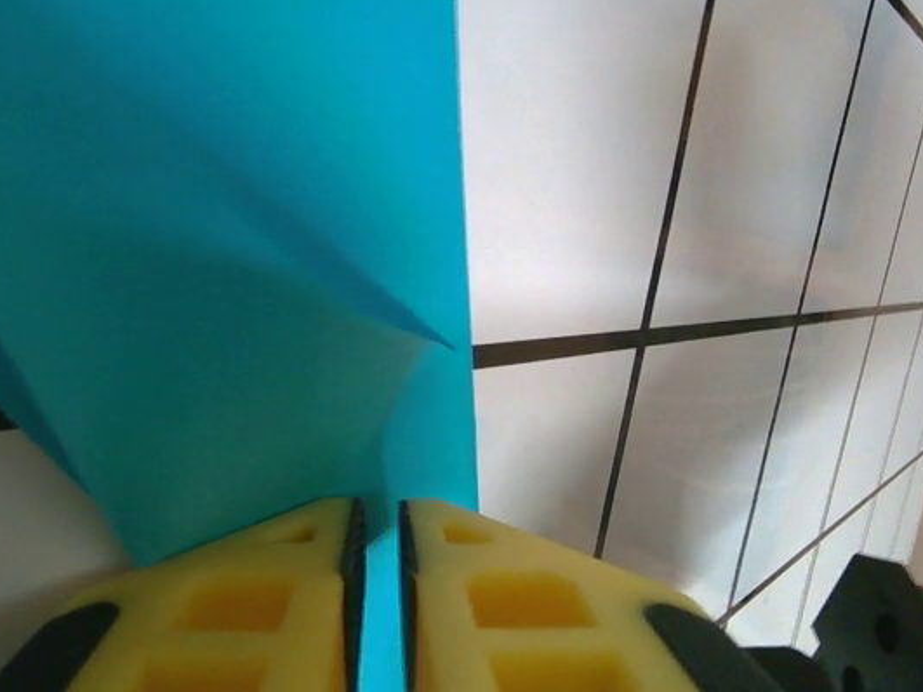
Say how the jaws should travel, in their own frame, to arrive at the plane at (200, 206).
1.9 centimetres left / 4.8 centimetres up / 0.3 centimetres back
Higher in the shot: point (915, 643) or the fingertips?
the fingertips
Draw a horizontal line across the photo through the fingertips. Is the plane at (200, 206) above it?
yes
